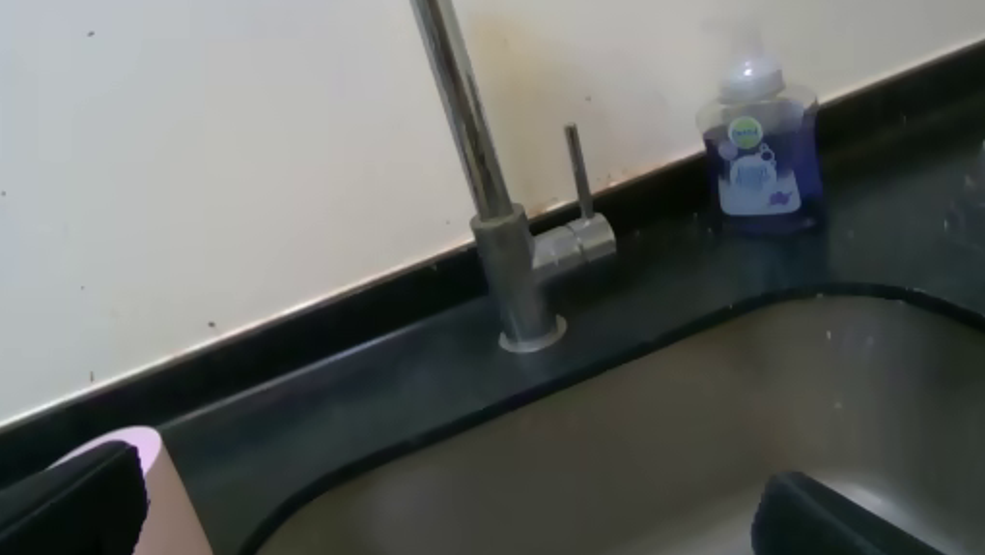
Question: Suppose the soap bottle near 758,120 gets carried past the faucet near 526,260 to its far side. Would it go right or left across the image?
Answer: Left

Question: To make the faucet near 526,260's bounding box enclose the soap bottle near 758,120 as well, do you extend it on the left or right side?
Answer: Right

